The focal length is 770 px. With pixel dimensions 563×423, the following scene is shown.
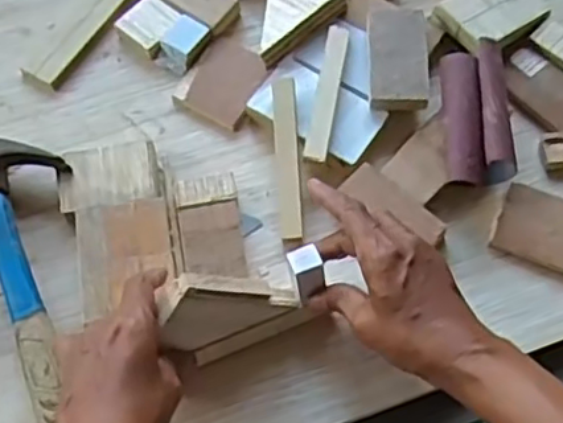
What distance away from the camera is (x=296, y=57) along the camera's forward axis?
1.887 ft

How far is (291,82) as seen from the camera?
551 millimetres

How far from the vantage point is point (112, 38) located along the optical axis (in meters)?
0.60

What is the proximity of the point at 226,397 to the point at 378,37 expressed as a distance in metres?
0.28

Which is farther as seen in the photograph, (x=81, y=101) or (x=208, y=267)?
(x=81, y=101)

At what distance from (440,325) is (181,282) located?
148mm

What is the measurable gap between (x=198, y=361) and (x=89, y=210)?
0.13m

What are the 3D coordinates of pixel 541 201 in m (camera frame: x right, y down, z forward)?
(0.180, -0.007, 0.533)

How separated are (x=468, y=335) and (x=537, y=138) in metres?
0.20

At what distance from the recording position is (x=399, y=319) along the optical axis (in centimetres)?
42.9

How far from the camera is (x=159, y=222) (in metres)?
0.53

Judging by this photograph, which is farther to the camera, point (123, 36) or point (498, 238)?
point (123, 36)

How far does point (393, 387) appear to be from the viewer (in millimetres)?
495

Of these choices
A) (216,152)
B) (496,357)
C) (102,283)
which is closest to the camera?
(496,357)

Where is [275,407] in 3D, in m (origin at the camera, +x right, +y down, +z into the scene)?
(-0.004, 0.127, 0.506)

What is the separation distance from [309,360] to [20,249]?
0.21m

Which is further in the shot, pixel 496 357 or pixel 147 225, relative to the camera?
pixel 147 225

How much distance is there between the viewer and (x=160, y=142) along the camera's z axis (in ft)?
1.87

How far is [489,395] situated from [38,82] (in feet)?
1.30

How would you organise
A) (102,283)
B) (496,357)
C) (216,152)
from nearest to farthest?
(496,357) → (102,283) → (216,152)

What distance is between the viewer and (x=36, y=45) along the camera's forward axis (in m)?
0.60

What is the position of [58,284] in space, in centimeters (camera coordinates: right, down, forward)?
(-15.0, 4.9, 52.5)

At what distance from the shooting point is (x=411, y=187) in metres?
0.54
